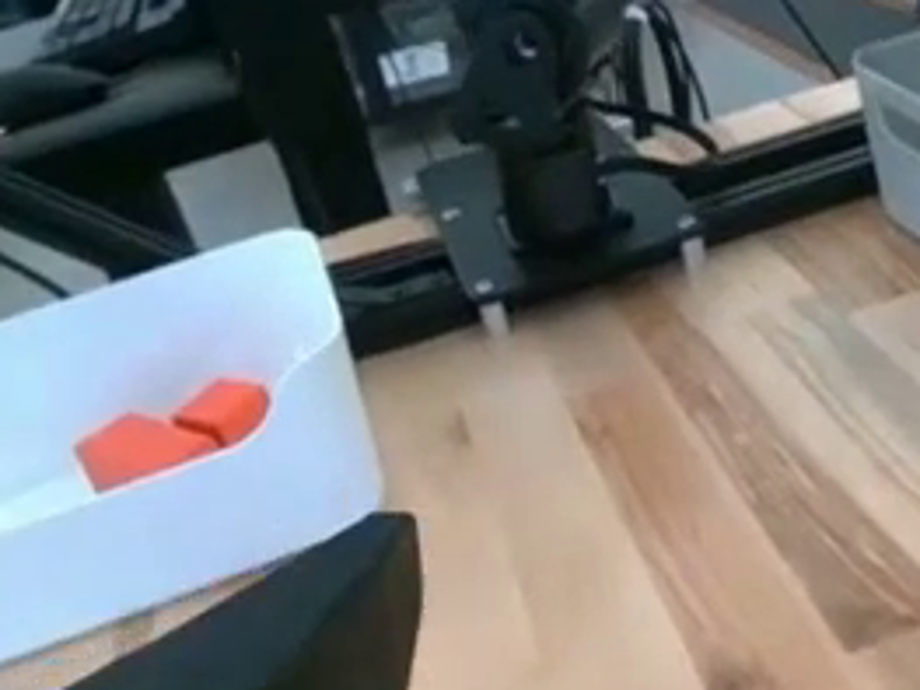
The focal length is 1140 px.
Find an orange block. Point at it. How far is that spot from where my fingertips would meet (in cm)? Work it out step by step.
Where the fingertips would meet: at (728, 565), depth ≈ 10.9 cm
Orange block: at (138, 446), depth ≈ 47.5 cm
Ahead = object depth - fingertip depth = 47.5 - 10.9 = 36.6 cm
Right of the fingertips ≈ -21.1 cm
Down from the fingertips ≈ 1.3 cm
Straight-line distance = √(ahead² + right² + down²) = √(36.6² + (-21.1)² + 1.3²) = 42.3 cm
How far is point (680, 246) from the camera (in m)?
0.578
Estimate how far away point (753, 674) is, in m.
0.346
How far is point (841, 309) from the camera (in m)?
0.518
